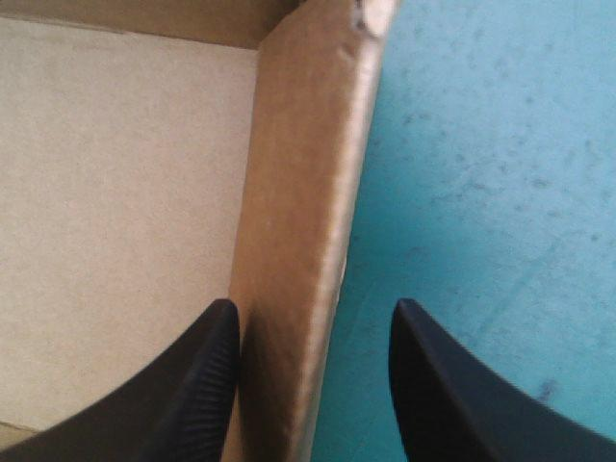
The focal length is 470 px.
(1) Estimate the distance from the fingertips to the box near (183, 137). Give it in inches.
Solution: Approximately 4.0 in.
